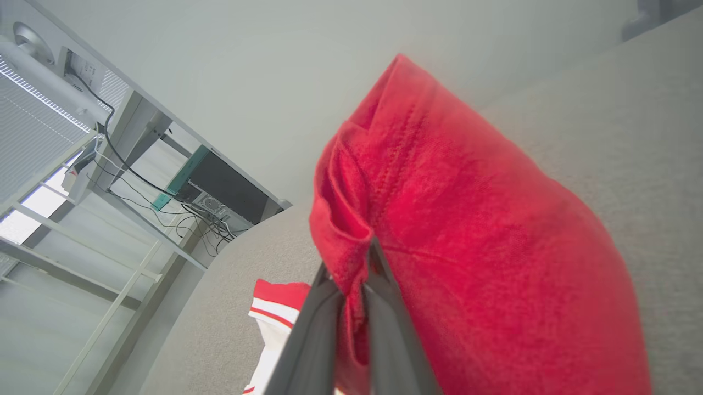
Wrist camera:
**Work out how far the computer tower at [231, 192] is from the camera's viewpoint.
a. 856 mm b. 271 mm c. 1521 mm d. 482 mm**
c.

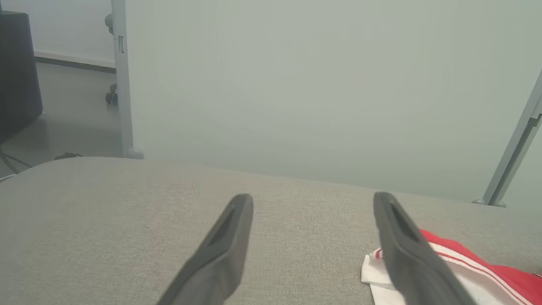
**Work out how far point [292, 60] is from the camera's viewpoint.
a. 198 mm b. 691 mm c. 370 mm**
b.

